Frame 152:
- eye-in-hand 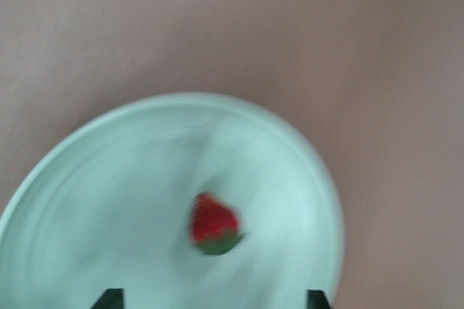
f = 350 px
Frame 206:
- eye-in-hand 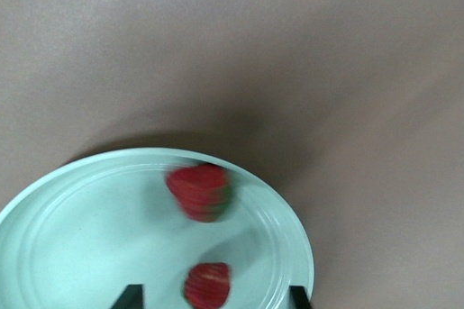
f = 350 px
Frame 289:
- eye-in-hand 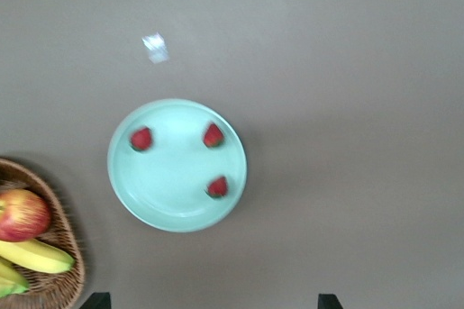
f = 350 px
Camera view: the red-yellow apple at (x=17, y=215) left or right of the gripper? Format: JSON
{"value": "left"}
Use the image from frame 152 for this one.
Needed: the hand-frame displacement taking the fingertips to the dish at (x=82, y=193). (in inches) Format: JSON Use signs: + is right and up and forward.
{"right_in": -2.9, "up_in": 1.8, "forward_in": 1.1}
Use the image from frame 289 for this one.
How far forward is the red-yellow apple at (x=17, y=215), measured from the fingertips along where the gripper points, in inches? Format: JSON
{"value_in": 12.3}
